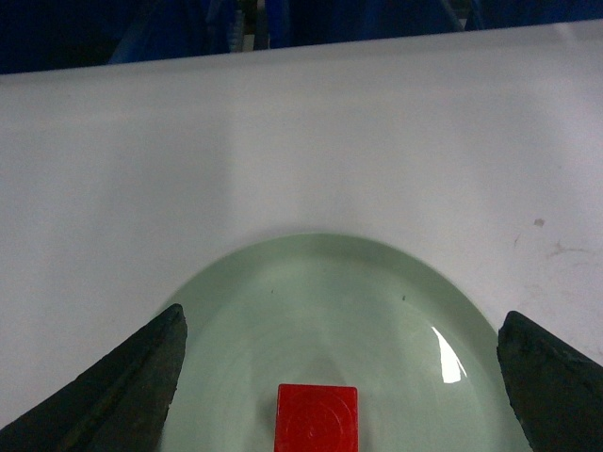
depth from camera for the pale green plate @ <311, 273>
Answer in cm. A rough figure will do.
Around 21 cm.
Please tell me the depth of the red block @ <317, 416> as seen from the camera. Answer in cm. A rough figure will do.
Around 15 cm.
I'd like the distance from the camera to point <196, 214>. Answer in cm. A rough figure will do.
Around 23 cm.
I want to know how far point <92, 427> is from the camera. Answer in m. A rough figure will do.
Around 0.06 m.
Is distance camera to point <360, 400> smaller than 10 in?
Yes.
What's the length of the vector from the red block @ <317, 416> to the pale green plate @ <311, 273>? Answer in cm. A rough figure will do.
Around 7 cm.
